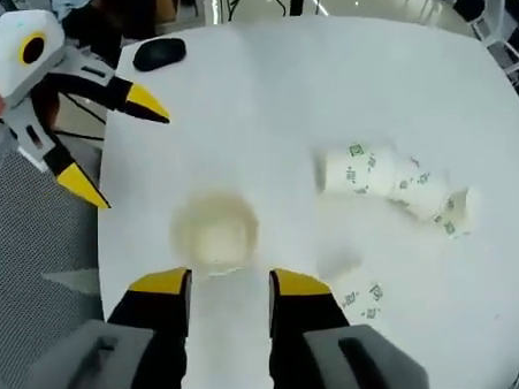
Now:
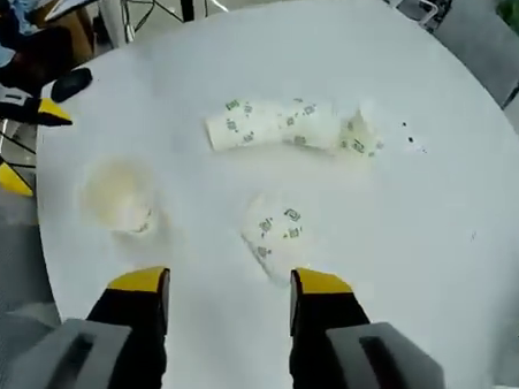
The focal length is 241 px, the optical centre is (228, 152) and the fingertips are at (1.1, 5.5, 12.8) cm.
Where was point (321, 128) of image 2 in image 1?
[427, 199]
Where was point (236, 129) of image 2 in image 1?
[354, 180]
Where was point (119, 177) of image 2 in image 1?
[222, 214]
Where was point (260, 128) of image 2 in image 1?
[375, 184]
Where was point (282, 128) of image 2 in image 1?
[394, 189]
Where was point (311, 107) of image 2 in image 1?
[425, 176]
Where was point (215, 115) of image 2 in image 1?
[336, 157]
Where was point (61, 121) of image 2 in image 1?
[156, 117]
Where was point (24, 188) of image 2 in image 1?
[93, 194]
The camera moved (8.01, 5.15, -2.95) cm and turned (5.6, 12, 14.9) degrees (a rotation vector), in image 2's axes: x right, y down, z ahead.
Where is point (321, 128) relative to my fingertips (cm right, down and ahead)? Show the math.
In image 1: (427, 199)
Lens distortion: large, but it has little effect on this depth
Corrected for the turn = (427, 199) rotated by (-5.6, -12, -14.9) degrees = (363, 175)
Disparity in y = 175 - 128 = 47 px
Pixels from centre = 175 - 152 = 23 px
Depth = (focal length * move down - pixels from centre * move ahead) / disparity = (241 * 5.15 - 23 * (-2.95)) / 47 = (1241.15 - (-67.85)) / 47 = 1309 / 47 = 27.9 cm
Right of the camera ≈ 11.5 cm
Down from the camera ≈ -3.0 cm
Offset = (right, down, depth) - fingertips = (11.5, -3.0, 27.9) - (1.1, 5.5, 12.8) = (10.4, -8.5, 15.1) cm
Between the fingers? no
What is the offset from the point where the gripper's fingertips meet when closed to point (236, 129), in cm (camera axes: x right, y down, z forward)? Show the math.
In image 1: (354, 180)
Lens distortion: too large to triangulate
Depth by eye ≈ 28.2 cm
Right of the camera = (x - centre x) * depth / focal length = (236 - 228) * 28.2 / 241 = 0.9 cm
Down from the camera = (y - centre y) * depth / focal length = (129 - 152) * 28.2 / 241 = -2.7 cm
Offset = (right, down, depth) - fingertips = (0.9, -2.7, 28.2) - (1.1, 5.5, 12.8) = (-0.2, -8.2, 15.4) cm
Between the fingers? no
